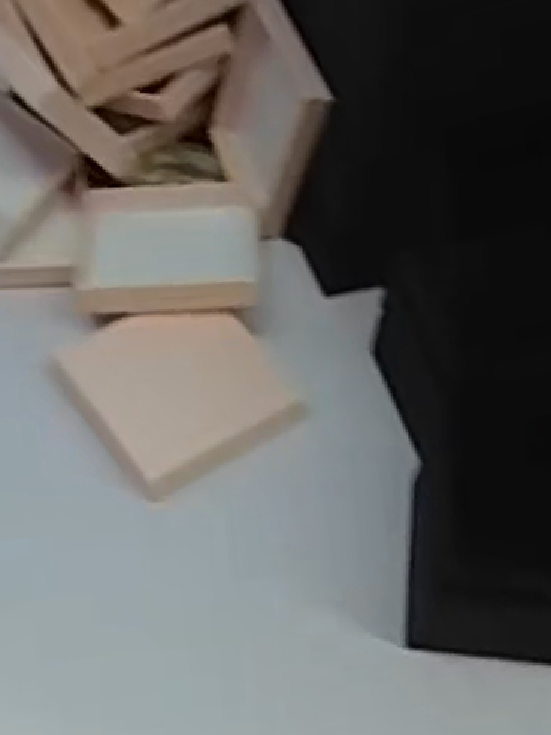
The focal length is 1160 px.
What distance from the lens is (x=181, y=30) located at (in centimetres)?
52.9

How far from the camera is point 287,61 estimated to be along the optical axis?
50.2 cm

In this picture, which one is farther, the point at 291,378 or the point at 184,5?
the point at 184,5

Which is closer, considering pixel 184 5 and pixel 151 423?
pixel 151 423

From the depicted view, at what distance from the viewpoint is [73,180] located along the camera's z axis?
0.533m

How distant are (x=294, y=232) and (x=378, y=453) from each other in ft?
0.391

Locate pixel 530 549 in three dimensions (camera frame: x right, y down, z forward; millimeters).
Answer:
(86, 61, 392)

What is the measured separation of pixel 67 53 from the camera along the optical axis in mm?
526

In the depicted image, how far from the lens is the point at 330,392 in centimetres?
47.3

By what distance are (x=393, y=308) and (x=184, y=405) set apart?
9.2cm

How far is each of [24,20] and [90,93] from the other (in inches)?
1.61

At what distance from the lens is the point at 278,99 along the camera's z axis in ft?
1.676

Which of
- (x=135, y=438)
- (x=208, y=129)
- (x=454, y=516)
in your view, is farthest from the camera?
(x=208, y=129)

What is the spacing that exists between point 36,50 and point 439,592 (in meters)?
0.295

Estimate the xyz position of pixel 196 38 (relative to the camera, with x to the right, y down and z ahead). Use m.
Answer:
(-0.036, -0.145, 0.529)

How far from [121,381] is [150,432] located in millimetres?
27

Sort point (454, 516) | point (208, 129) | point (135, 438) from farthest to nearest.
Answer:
point (208, 129) > point (135, 438) > point (454, 516)

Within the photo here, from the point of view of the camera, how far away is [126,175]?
0.535 m

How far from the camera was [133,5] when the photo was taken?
0.540 meters

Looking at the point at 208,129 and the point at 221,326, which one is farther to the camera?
the point at 208,129

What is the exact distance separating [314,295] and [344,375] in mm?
46

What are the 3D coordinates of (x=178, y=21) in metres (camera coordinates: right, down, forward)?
(-0.044, -0.152, 0.530)

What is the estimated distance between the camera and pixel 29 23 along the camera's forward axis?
515 millimetres
